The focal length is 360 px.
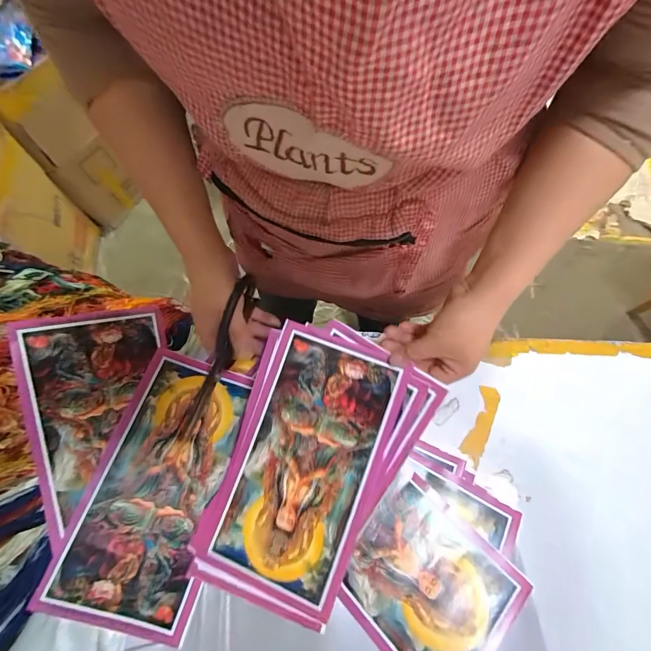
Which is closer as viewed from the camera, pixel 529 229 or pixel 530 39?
pixel 530 39

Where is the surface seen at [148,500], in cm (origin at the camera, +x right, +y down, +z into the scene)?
(-18.9, 18.7, 38.2)

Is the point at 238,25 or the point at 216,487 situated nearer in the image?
the point at 238,25

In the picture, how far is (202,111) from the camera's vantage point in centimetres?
22.6

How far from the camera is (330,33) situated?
0.462 ft

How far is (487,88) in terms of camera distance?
169 mm

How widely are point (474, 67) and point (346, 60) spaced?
0.062 m

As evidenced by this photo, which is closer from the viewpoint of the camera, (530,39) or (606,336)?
(530,39)

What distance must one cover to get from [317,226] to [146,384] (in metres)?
0.278

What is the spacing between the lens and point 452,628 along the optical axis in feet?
1.123

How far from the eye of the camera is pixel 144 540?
0.373 metres

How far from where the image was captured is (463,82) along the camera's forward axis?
0.548 ft

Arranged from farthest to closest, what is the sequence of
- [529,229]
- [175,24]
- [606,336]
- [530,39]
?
[606,336]
[529,229]
[175,24]
[530,39]

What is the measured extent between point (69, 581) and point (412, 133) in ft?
1.599

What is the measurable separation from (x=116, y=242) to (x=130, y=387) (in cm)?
121.6

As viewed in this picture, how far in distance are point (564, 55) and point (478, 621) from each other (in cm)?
45.1

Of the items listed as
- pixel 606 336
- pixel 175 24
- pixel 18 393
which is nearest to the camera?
pixel 175 24

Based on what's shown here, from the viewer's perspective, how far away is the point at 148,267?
4.680 ft

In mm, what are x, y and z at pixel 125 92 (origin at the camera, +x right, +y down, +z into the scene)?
(-166, -193, 297)

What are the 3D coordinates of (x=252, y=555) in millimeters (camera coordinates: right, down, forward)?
(-76, 239, 371)

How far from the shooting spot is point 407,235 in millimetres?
317

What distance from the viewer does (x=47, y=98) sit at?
42.47 inches

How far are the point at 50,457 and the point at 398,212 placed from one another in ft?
1.349
